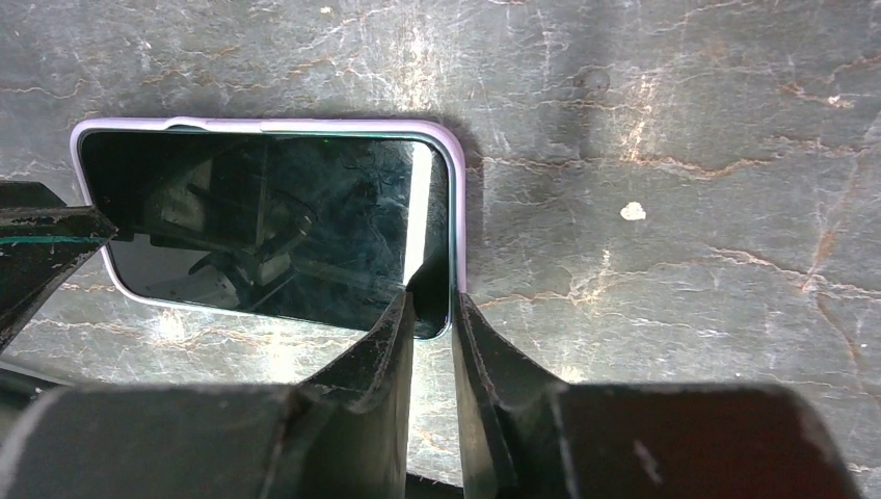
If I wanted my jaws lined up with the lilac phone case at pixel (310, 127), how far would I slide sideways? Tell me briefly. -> Roughly 4.0 cm left.
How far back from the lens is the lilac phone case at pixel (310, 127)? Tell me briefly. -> Roughly 14.6 cm.
